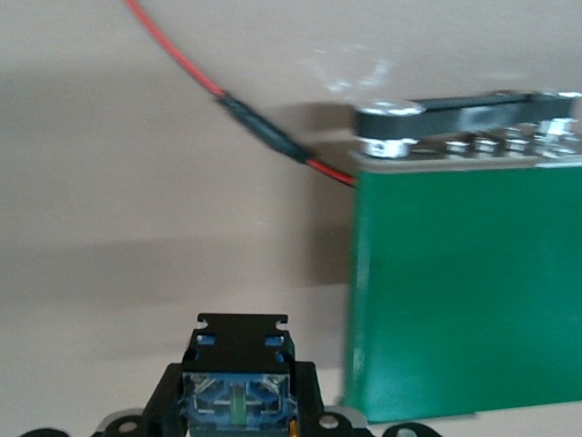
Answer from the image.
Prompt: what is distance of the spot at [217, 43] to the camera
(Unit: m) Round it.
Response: That's 0.22 m.

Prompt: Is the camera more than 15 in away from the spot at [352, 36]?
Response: No.

